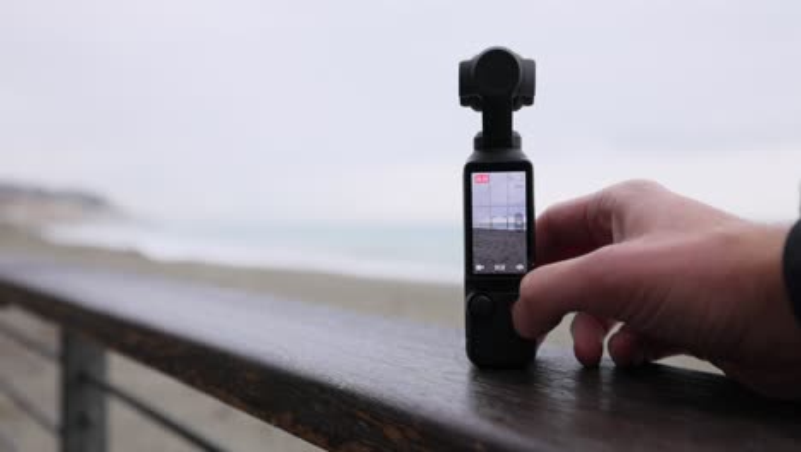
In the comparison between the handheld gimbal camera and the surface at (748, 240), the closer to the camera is the surface at (748, 240).
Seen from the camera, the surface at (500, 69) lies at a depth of 0.400 m.
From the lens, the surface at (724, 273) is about 0.314 m away.
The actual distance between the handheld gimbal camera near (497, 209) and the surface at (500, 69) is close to 0.061 m.
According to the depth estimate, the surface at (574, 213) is 0.425 m from the camera.
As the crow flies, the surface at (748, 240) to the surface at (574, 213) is 0.117 m.
